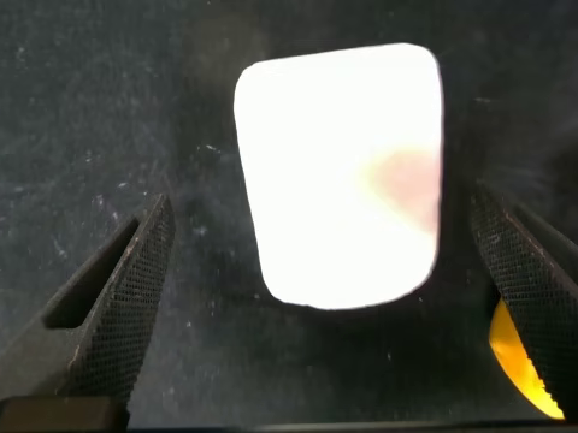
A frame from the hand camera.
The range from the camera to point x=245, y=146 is 128 mm.
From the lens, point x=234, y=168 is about 135 mm away.
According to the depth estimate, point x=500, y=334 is 154 mm from the camera.
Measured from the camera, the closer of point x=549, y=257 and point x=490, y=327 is point x=549, y=257.
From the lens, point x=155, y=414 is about 182 mm away.
